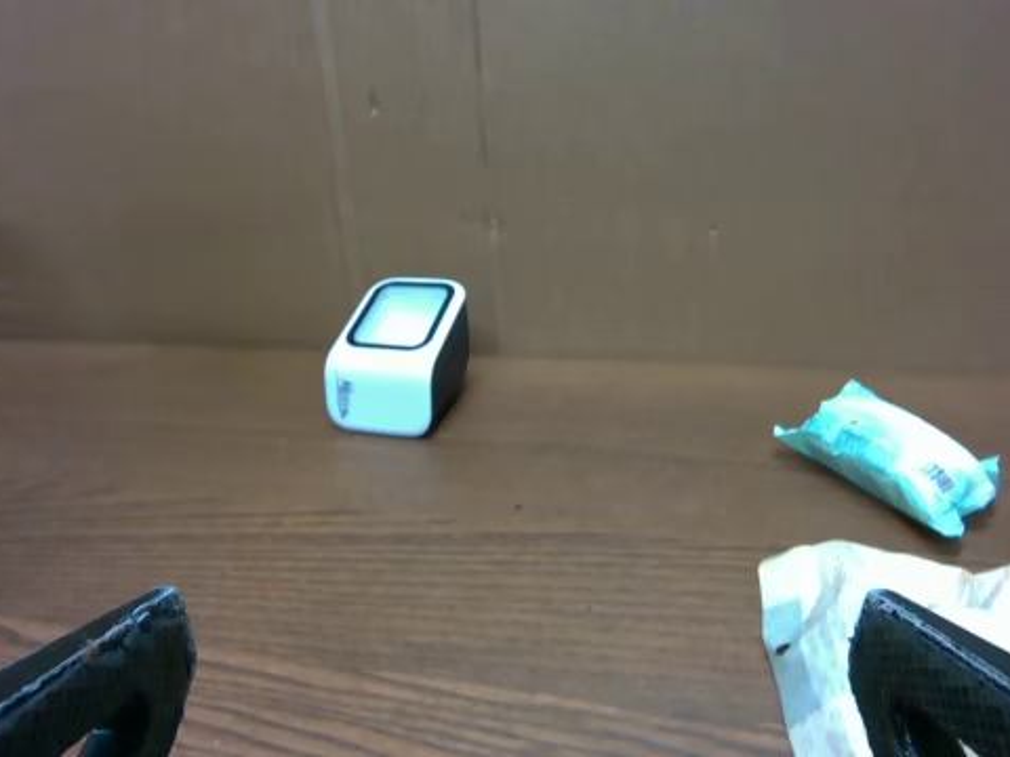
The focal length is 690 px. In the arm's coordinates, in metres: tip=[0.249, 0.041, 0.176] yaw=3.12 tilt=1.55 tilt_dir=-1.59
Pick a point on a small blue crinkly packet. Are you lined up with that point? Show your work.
Small blue crinkly packet: at (891, 453)
Spot straight below the gripper: below the image
Gap right in the image ≈ 0.208 m
Gap up in the image ≈ 0.271 m
Image right, in the arm's axes = (cos(yaw), sin(yaw)) = (cos(3.12), sin(3.12)) = (-1.000, 0.022)
Image up, in the arm's axes = (-sin(yaw), cos(yaw)) = (-0.022, -1.000)
Move = gap right × image right + gap up × image up = 0.208 × (-1.000, 0.022) + 0.271 × (-0.022, -1.000) = (-0.214, -0.266) m
Target = tip + move = (0.249, 0.041) + (-0.214, -0.266) = (0.035, -0.225) m
Length of the move = √((-0.214)² + (-0.266)²) = 0.341 m
Lined up (within 0.02 m)? 0.341 ≥ 0.02, so no
